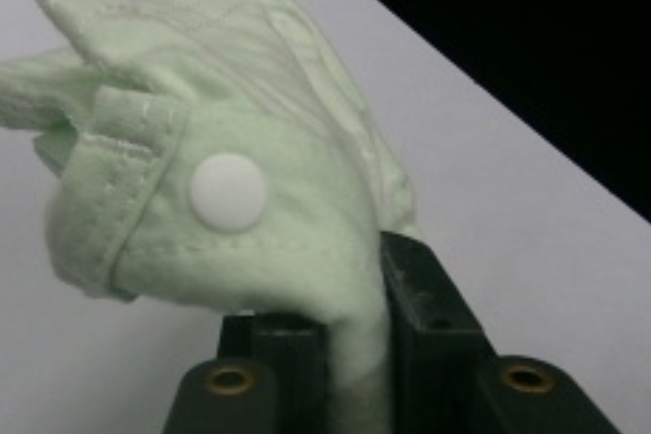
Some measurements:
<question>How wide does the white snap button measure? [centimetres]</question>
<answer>about 1.1 cm</answer>
